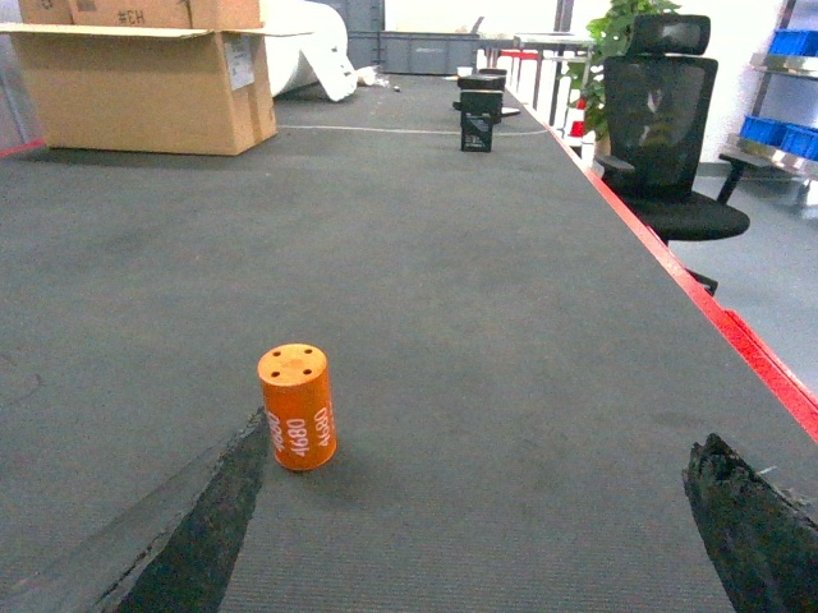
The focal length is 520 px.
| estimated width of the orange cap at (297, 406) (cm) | 4 |
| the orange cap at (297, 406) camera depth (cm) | 33 |
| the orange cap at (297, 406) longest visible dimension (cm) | 9 |
